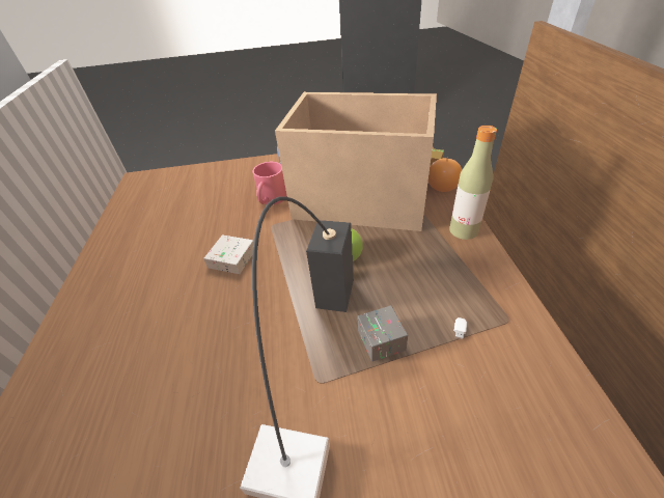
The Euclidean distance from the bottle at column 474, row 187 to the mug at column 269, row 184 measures 45.9 centimetres.
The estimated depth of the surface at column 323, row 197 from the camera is 79.2 centimetres.
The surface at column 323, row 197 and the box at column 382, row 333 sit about 34.9 centimetres from each other.
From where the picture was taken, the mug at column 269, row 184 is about 86.7 centimetres away.
